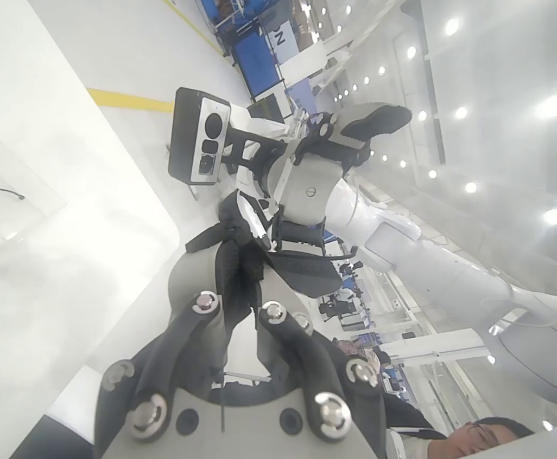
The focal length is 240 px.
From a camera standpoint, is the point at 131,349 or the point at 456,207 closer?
the point at 131,349

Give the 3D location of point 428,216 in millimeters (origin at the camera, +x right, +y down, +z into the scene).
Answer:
(3283, -242, 6040)

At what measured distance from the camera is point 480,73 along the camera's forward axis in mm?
4236

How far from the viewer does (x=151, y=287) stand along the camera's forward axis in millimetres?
1283

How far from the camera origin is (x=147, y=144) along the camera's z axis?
1.692 meters

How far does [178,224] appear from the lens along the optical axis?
66.28 inches

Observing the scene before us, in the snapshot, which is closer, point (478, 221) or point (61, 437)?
point (61, 437)

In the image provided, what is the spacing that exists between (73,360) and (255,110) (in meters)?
3.184

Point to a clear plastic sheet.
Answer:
(20, 181)

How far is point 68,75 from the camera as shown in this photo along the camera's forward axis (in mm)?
421

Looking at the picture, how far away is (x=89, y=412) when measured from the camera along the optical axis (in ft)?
1.546

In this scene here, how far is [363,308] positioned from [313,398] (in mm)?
6072

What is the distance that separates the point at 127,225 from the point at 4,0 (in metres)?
0.381

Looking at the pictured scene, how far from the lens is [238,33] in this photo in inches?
197.39

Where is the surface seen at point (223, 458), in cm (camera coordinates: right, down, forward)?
(-1.2, 5.1, 4.8)

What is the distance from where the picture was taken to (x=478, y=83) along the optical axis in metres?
4.296

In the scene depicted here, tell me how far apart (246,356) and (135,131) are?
1.916 m

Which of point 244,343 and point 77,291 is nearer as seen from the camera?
point 77,291
